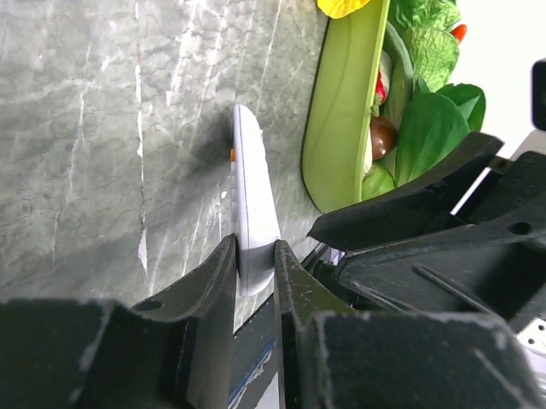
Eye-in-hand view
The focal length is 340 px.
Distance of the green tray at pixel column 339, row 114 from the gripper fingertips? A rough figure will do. 284 mm
